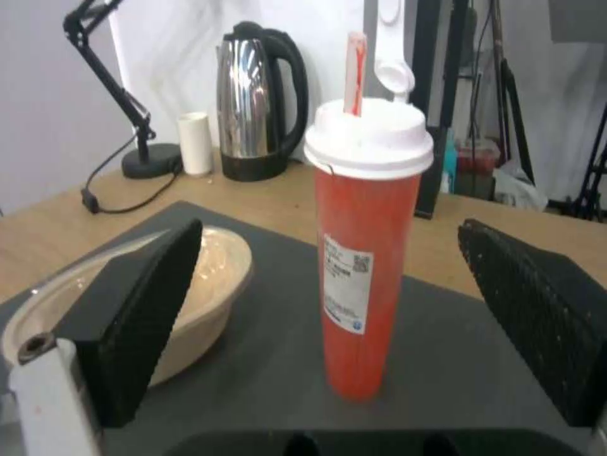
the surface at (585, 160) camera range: 222 centimetres
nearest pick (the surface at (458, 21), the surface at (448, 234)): The surface at (448, 234)
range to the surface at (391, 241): 21 centimetres
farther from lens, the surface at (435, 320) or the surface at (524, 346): The surface at (435, 320)
